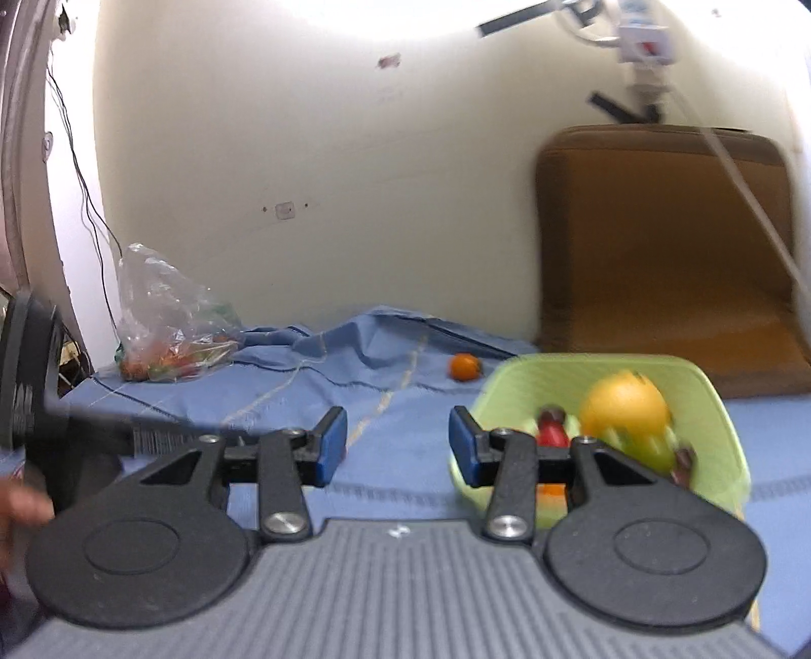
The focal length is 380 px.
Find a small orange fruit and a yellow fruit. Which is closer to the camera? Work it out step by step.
Small orange fruit: pixel (466, 367), depth ≈ 40.4 cm
Yellow fruit: pixel (623, 401), depth ≈ 20.5 cm
Compare the depths: 20.5 < 40.4
Answer: yellow fruit
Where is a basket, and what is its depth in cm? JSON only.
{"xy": [522, 385], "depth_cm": 29.6}
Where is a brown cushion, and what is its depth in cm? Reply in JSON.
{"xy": [657, 259], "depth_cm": 34.7}
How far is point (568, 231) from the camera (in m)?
0.38
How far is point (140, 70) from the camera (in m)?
0.52
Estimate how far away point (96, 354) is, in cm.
69.1
